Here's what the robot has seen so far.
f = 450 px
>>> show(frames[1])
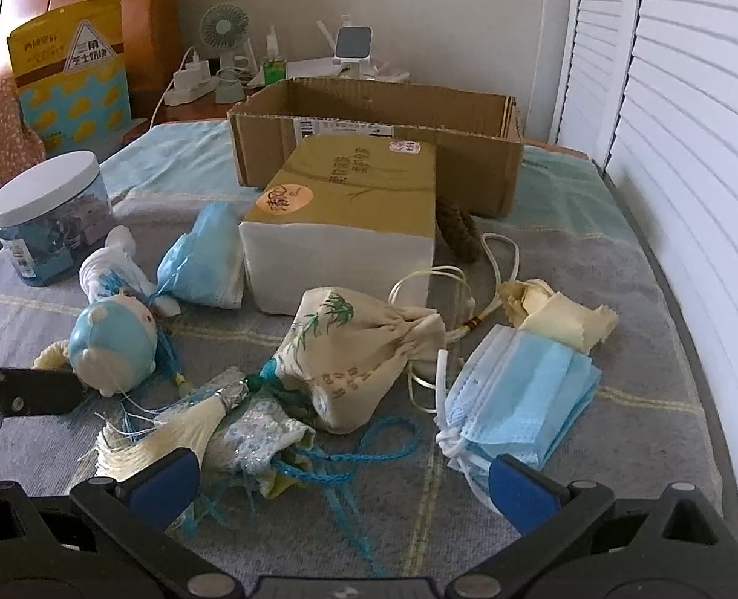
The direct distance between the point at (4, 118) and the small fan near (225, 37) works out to 0.468 meters.
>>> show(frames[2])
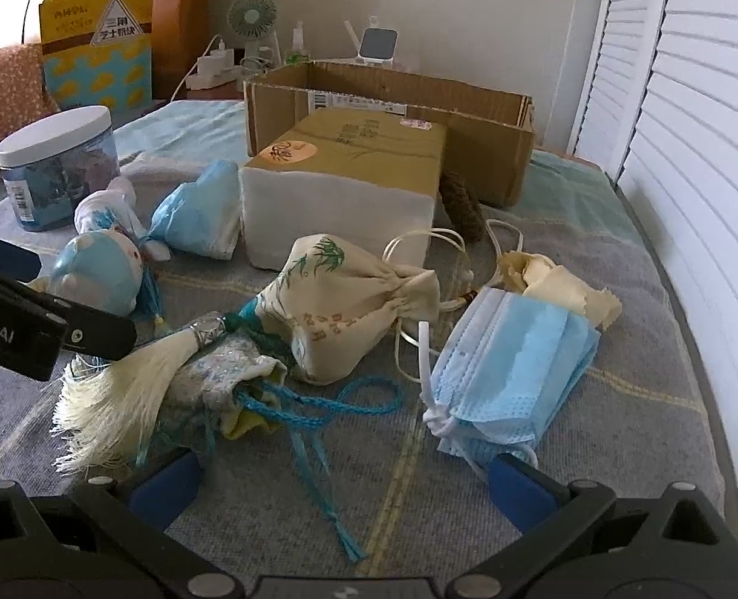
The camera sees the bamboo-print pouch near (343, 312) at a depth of 0.176 meters.
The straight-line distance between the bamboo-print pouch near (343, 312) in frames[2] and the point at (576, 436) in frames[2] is 0.109 meters.
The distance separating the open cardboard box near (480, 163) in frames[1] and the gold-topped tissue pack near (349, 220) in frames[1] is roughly 0.142 meters.
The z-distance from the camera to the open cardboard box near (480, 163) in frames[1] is 0.306 meters.
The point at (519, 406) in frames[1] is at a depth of 0.165 meters.
